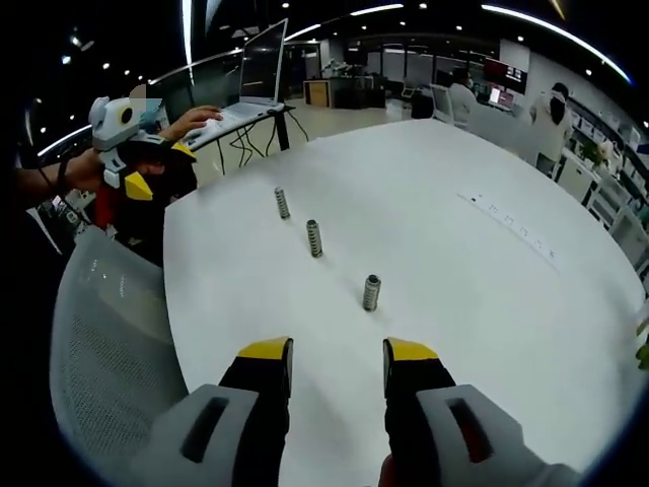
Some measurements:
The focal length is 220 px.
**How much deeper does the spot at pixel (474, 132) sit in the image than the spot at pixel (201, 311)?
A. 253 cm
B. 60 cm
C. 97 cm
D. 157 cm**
B. 60 cm

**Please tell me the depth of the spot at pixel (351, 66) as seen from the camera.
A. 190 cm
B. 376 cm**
B. 376 cm

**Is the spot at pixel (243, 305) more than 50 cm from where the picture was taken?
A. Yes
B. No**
B. No

